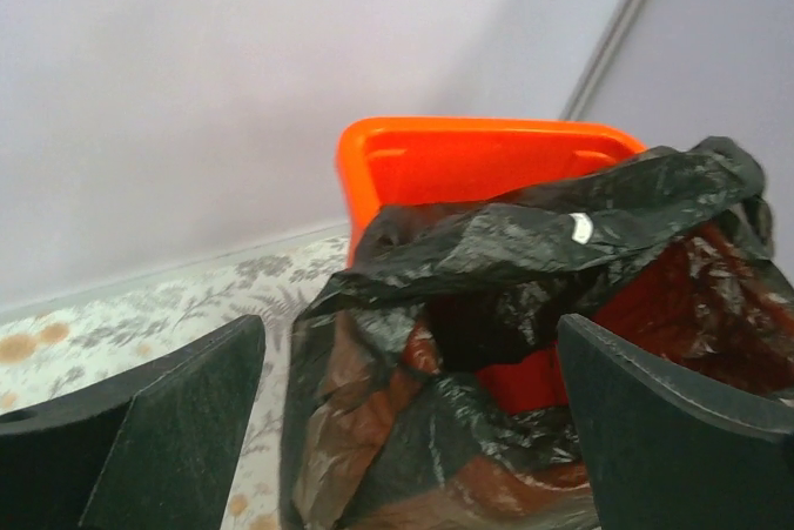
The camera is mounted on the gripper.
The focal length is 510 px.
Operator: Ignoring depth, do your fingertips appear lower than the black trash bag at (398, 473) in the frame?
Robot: no
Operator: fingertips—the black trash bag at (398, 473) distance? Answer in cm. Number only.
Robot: 12.6
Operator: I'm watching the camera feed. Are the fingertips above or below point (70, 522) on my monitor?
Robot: above
